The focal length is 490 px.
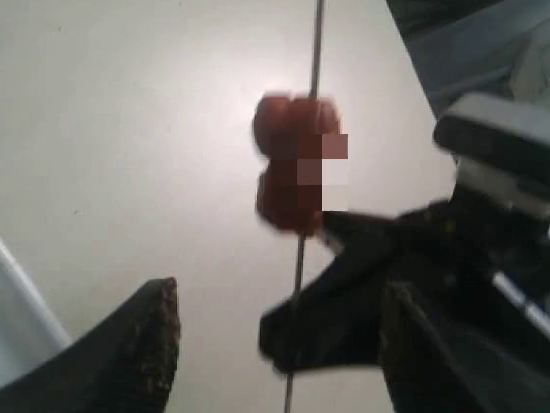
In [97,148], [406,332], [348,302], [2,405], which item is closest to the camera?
[2,405]

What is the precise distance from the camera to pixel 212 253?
1.081 ft

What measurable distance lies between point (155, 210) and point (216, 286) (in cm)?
6.6

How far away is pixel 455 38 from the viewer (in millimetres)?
2015

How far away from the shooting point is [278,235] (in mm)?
388

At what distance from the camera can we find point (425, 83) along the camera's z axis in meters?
2.017

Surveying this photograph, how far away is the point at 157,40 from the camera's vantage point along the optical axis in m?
0.331

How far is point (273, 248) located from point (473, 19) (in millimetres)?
1944

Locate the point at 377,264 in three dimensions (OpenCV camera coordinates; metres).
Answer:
(0.039, 0.022, 0.185)

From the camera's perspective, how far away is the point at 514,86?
1.446 m

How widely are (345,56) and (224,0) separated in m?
0.193

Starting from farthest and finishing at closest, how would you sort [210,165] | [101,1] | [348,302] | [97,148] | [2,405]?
[210,165]
[101,1]
[97,148]
[348,302]
[2,405]

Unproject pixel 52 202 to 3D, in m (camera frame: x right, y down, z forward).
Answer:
(-0.113, -0.002, 0.252)

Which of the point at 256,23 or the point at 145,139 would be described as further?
the point at 256,23

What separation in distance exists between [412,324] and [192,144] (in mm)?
261

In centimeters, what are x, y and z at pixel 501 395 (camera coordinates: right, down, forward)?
(3.3, 2.7, 7.2)

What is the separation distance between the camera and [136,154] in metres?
0.297

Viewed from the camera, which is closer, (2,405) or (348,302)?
(2,405)

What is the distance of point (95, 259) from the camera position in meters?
0.264

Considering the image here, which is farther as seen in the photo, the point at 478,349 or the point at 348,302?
the point at 348,302

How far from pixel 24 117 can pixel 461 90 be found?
185.6 centimetres

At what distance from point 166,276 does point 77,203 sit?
0.069 meters

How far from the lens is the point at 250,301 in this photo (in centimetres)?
34.8
